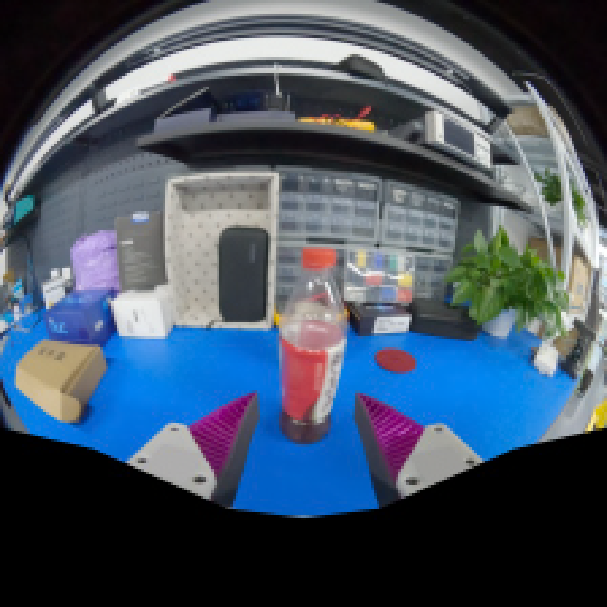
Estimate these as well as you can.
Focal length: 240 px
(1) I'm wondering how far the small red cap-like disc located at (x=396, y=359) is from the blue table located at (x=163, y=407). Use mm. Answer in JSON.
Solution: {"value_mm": 436}
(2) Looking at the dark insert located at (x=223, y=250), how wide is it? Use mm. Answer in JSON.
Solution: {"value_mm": 102}
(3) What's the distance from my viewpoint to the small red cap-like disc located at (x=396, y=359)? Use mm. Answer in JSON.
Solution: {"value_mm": 451}
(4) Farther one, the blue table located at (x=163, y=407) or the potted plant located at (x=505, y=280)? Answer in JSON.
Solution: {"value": "potted plant"}
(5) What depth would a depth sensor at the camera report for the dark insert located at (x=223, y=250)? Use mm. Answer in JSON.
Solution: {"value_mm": 472}
